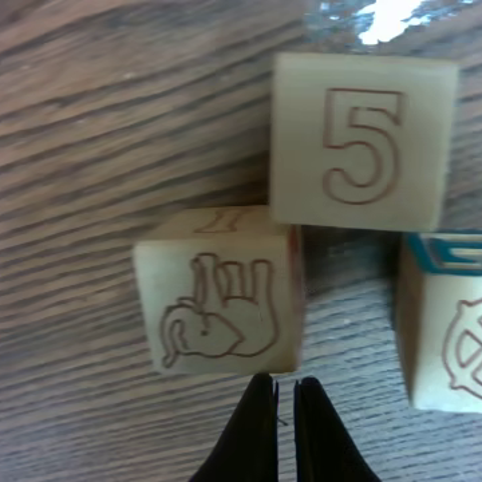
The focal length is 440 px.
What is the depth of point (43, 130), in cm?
10.9
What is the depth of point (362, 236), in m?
0.110
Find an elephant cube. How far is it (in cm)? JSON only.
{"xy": [218, 273], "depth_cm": 8.3}
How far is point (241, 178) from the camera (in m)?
0.108
